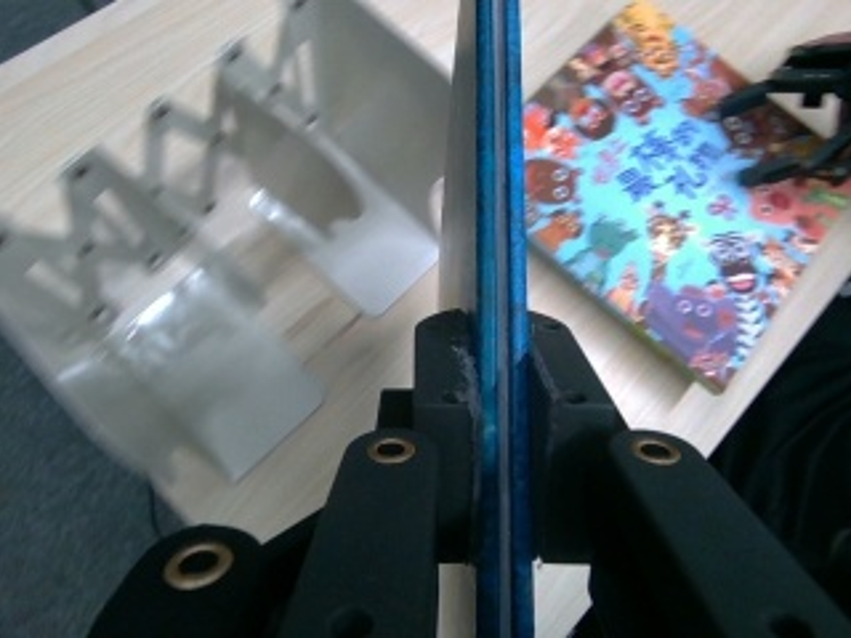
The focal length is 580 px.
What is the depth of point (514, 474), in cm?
8.3
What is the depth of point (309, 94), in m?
0.405
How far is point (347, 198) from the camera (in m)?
0.332
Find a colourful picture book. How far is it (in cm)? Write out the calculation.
Pixel: (687, 245)
Edges: (546, 85), (791, 289)
Apparent size = sqrt((791 - 546)^2 + (289 - 85)^2) = 319 px
Physical size ≈ 25.7 cm
Distance = focal length * physical size / apparent size = 580 * 25.7 / 319 = 46.7 cm
